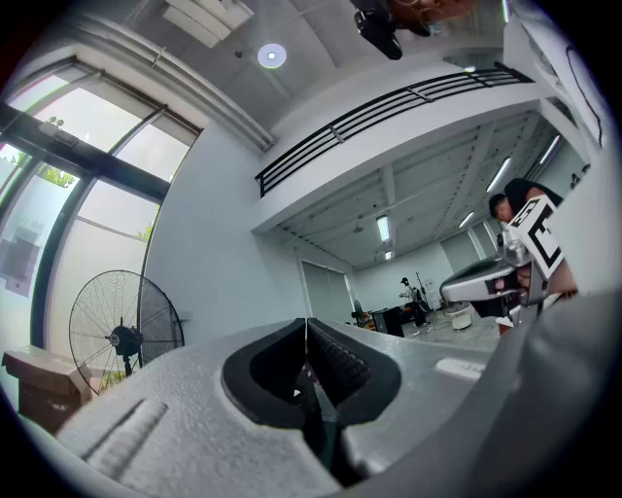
How far back from the lens is the surface at column 380, row 325 (cm)? Round it.
Answer: approx. 257 cm
How far back from the lens is the surface at column 235, row 261 (cm)? Round it.
Answer: approx. 164 cm
How far back from the lens is the surface at column 322, row 252 (cm)? Round it.
Answer: approx. 382 cm
How far back from the lens is the surface at column 314, row 299 (cm)? Round it.
Answer: approx. 297 cm
How far back from the lens is the surface at column 266, row 270 (cm)? Round it.
Answer: approx. 203 cm
